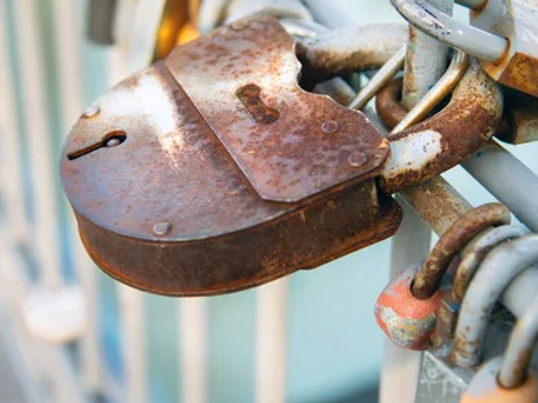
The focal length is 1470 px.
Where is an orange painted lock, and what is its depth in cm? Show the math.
Location: (425, 280)
Edges: (389, 338), (489, 203)
Span in the image = √((489 - 389)² + (338 - 203)²) = 168 px
True span ≈ 4.9 cm
Depth = focal length · true span / span in the image = 1470 · 4.9 / 168 = 42.9 cm
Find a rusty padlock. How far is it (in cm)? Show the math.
Location: (247, 166)
Edges: (65, 191), (491, 133)
Span in the image = √((491 - 65)² + (191 - 133)²) = 430 px
True span ≈ 13.1 cm
Depth = focal length · true span / span in the image = 1470 · 13.1 / 430 = 44.8 cm
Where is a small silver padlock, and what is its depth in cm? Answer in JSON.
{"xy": [530, 44], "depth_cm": 43.1}
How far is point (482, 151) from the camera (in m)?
0.46
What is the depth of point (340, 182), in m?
0.43
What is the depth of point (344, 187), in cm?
43.4
